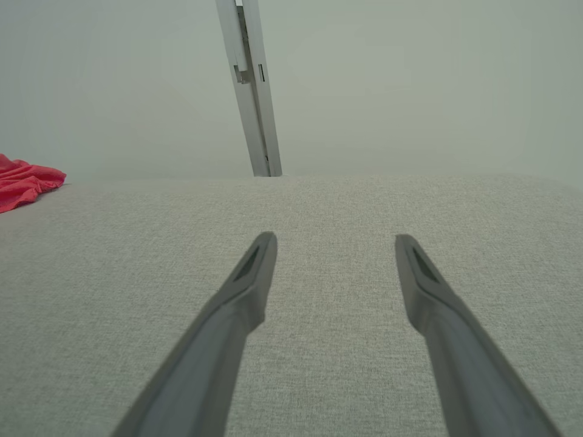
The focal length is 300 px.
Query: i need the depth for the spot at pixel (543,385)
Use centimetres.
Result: 16.6cm from the camera.
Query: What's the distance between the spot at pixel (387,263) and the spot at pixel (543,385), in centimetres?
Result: 13.6cm or so.
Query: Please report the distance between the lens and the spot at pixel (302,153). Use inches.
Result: Roughly 29.8in.
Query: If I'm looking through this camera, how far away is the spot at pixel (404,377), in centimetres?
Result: Around 18.4cm.
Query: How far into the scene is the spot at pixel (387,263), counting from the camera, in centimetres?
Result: 26.5cm or so.
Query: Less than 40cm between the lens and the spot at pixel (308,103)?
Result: No.
